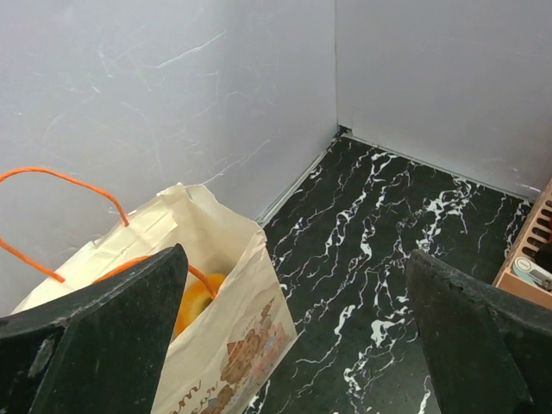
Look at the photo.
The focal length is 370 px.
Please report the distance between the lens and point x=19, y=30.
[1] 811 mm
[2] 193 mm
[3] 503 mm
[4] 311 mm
4
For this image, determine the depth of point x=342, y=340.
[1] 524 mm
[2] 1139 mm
1
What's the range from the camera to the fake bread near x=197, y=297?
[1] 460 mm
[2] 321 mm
1
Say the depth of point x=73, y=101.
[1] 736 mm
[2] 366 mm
2
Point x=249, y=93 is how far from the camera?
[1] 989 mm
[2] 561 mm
2
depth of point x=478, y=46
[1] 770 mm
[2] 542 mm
2
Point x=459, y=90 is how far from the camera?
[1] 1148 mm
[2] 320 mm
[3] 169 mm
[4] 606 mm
4
